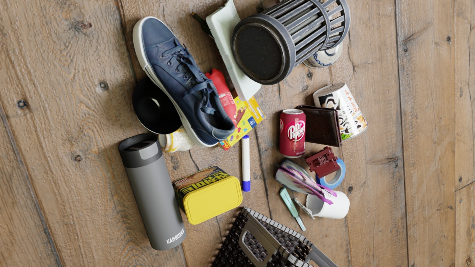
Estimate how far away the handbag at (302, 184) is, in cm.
95.8
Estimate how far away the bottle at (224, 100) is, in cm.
84.1
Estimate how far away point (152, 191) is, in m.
0.783
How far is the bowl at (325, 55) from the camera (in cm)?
96.3
